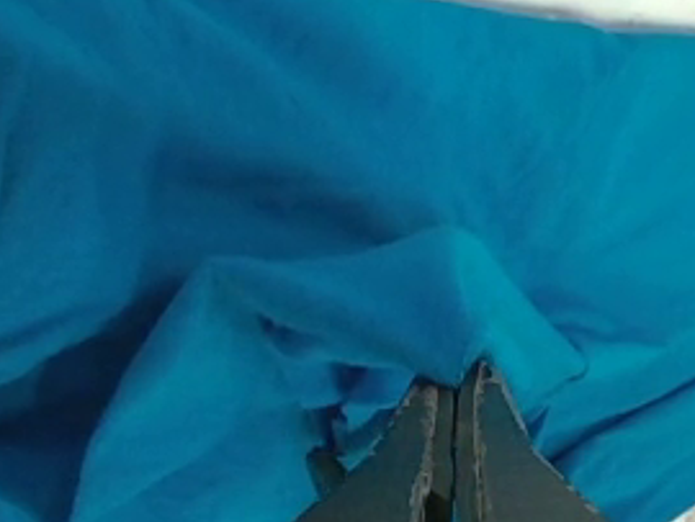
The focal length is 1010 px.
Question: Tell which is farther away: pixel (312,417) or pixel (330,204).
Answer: Pixel (312,417) is the more distant one.

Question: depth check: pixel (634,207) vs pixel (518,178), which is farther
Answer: pixel (634,207)

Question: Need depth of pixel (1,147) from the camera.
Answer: Approximately 0.16 m.

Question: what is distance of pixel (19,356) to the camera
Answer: About 0.19 m.

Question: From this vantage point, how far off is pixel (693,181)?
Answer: 0.33 m from the camera.

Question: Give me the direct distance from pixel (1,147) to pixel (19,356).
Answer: roughly 0.05 m

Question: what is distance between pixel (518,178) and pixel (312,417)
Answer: 0.08 m or so.

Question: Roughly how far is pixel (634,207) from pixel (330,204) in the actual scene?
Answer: Approximately 0.13 m.

